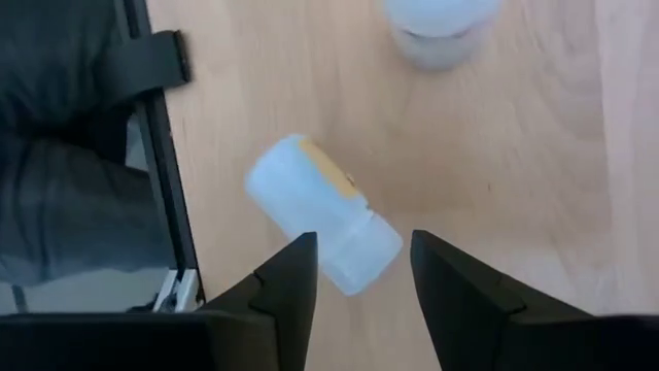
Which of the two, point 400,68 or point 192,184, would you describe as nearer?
point 400,68

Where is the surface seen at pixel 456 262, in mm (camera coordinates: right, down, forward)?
(30, 18, 80)

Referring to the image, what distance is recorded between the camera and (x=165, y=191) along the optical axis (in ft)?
0.581

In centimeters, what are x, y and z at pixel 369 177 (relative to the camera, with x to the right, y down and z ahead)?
(1.6, -0.4, 14.2)

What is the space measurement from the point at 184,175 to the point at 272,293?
5.03 inches

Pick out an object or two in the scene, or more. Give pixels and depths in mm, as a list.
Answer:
- white bottle (324, 227): 119 mm
- black frame rail (166, 196): 177 mm

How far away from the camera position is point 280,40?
5.75 inches

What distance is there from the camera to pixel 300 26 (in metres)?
0.142

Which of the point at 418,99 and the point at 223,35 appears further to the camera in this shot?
the point at 223,35

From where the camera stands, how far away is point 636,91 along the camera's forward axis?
11.0cm

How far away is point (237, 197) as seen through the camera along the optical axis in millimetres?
163

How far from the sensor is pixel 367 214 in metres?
0.120

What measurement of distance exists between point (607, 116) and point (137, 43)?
19.8 centimetres

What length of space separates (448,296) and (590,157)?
8.2 cm

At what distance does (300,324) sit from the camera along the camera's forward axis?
7.8 cm

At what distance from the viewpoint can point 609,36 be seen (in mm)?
110

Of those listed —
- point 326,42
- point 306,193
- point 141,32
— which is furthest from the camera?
point 141,32

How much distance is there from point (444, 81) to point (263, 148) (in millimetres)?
84
